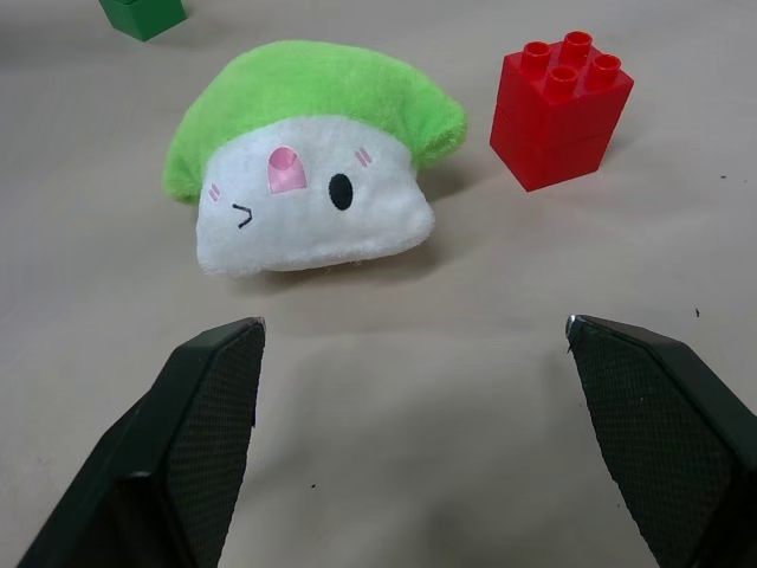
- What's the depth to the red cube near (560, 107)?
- roughly 15.1 centimeters
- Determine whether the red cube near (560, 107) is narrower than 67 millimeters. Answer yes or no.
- yes
